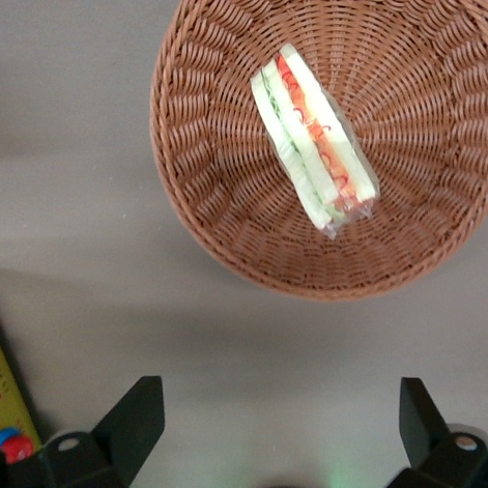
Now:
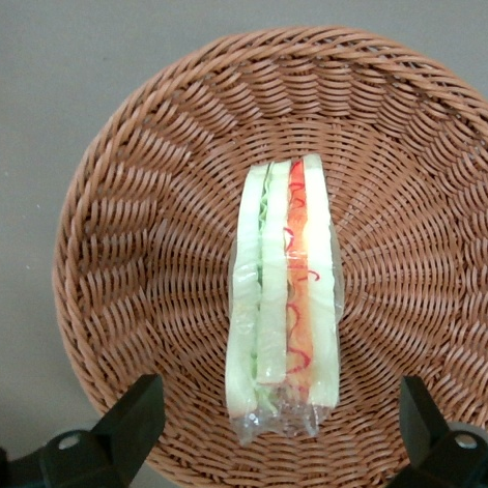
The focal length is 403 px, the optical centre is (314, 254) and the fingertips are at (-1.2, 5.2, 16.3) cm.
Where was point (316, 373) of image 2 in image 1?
[354, 182]
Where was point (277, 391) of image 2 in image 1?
[337, 203]
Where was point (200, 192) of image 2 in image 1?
[228, 117]
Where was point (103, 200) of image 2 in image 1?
[177, 157]
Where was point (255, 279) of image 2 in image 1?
[293, 150]
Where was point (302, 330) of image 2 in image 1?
[335, 163]
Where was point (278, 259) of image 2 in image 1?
[300, 131]
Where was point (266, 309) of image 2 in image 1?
[308, 163]
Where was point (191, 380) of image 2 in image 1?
[295, 242]
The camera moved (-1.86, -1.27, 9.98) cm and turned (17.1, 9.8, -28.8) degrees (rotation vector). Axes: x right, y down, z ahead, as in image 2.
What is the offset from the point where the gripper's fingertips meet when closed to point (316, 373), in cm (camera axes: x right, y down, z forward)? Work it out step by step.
Match in image 1: (354, 182)
Lens distortion: small
Without the rotation = (354, 182) rotated by (-17.1, -9.8, 28.8) degrees = (287, 309)
Parallax in y = 309 − 373 = -64 px
Pixels from centre = 309 − 254 = 55 px
Depth = (focal length × move down − pixels from centre × move ahead) / parallax = (403 × (-1.27) − 55 × 9.98) / (-64) = (-511.81 − 548.9) / (-64) = -1060.71 / (-64) = 16.6 cm
Right of the camera = (x − centre x) × depth / focal length = (316 − 314) × 16.6 / 403 = 0.1 cm
Down from the camera = (y − centre y) × depth / focal length = (373 − 254) × 16.6 / 403 = 4.9 cm
Offset = (right, down, depth) − fingertips = (0.1, 4.9, 16.6) − (-1.2, 5.2, 16.3) = (1.3, -0.3, 0.3) cm
Between the fingers? yes
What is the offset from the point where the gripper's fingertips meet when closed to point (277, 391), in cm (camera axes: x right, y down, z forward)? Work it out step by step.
Match in image 1: (337, 203)
Lens distortion: small
Without the rotation = (337, 203) rotated by (-17.1, -9.8, 28.8) degrees = (262, 320)
Parallax in y = 320 − 391 = -71 px
Pixels from centre = 320 − 254 = 66 px
Depth = (focal length × move down − pixels from centre × move ahead) / parallax = (403 × (-1.27) − 66 × 9.98) / (-71) = (-511.81 − 658.68) / (-71) = -1170.49 / (-71) = 16.5 cm
Right of the camera = (x − centre x) × depth / focal length = (277 − 314) × 16.5 / 403 = -1.5 cm
Down from the camera = (y − centre y) × depth / focal length = (391 − 254) × 16.5 / 403 = 5.6 cm
Offset = (right, down, depth) − fingertips = (-1.5, 5.6, 16.5) − (-1.2, 5.2, 16.3) = (-0.3, 0.4, 0.2) cm
Between the fingers? yes
